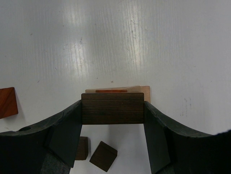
Q: What's the depth to the dark brown block at (x=112, y=107)? (Unit: centimetres) Leave out the unit.
A: 13.6
Q: Where along the depth axis is pixel (x=208, y=88), counting from the camera? (Unit: centimetres) Leave out the unit.
A: 20.4
Q: Please identify which of pixel (x=40, y=124) and pixel (x=163, y=20) is nearest the camera.
A: pixel (x=40, y=124)
Q: Give me the depth of pixel (x=129, y=109). (Unit: centimetres) Leave out the unit.
A: 13.5
